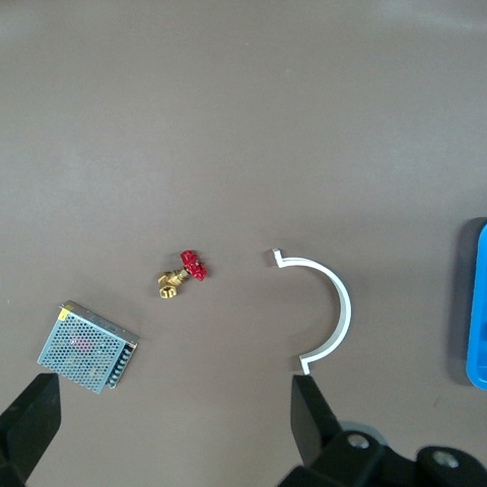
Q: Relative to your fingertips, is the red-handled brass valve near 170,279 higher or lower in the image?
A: higher
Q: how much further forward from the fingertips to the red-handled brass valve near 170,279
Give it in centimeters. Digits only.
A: 42.2
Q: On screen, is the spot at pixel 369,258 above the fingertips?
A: yes
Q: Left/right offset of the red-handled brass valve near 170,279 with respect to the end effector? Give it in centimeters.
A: 3.4 to the left
